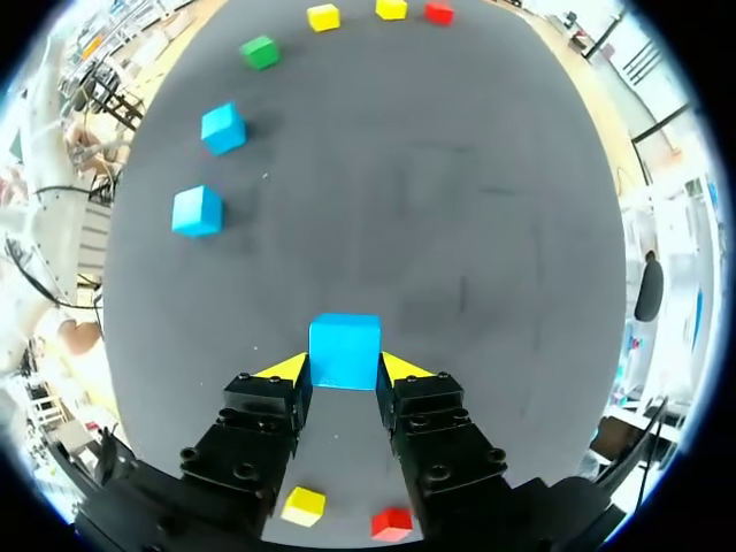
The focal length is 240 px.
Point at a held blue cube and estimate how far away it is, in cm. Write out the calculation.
Pixel: (346, 349)
Edges: (308, 350), (379, 353)
Apparent size = √((379 - 308)² + (353 - 350)²) = 71 px
Real size ≈ 2.9 cm
Distance = focal length × real size / apparent size = 240 × 2.9 / 71 = 9.8 cm
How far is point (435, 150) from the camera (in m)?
0.176
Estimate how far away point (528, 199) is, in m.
0.170
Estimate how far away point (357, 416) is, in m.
0.161
